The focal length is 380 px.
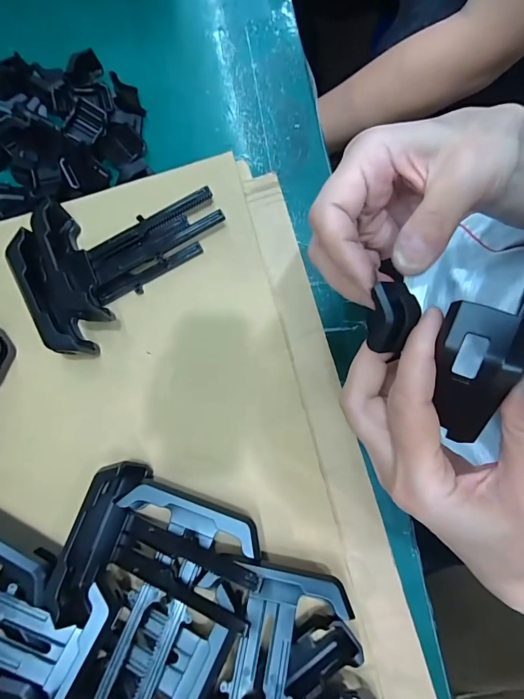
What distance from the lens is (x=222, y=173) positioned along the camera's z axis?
0.291m

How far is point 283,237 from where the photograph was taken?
0.920 feet

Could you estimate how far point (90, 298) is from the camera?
10.63 inches

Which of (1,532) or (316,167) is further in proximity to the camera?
(316,167)

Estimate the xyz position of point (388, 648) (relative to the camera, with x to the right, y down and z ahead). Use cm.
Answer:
(8.2, 19.3, 23.6)

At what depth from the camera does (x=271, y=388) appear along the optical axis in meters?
0.265

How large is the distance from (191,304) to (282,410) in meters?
0.099

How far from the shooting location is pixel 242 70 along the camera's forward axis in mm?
331

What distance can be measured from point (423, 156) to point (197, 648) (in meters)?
0.295

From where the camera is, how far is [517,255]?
346mm

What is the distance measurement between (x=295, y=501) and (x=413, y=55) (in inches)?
18.05

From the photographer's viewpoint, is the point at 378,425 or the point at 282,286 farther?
the point at 282,286

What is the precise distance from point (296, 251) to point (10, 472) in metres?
0.256

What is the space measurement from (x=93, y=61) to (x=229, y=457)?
0.345 m

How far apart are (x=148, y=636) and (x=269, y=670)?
0.076 metres

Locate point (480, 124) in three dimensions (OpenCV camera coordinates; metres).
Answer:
(0.103, -0.104, 0.174)

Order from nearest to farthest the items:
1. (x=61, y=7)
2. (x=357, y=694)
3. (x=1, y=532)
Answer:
(x=357, y=694) → (x=1, y=532) → (x=61, y=7)

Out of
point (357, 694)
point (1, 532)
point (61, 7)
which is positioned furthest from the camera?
point (61, 7)

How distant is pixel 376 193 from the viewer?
180 mm

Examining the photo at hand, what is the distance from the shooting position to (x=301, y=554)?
0.247 metres

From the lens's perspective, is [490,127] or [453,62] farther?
[453,62]

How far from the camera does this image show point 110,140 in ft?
1.043

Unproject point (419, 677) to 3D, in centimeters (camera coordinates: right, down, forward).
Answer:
(10.0, 20.7, 23.0)
